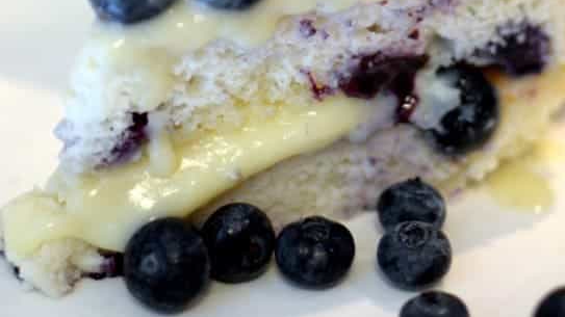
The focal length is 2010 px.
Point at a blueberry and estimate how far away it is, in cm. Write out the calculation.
Pixel: (167, 265)
Edges: (164, 217), (168, 312)
Size in the image = sqrt((168 - 164)^2 + (312 - 217)^2) = 95 px
Physical size: about 1.6 cm
Distance = focal length * physical size / size in the image = 2010 * 1.6 / 95 = 33.9 cm
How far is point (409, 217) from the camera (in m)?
0.36
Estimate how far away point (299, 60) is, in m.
0.36
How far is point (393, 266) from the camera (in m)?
0.34
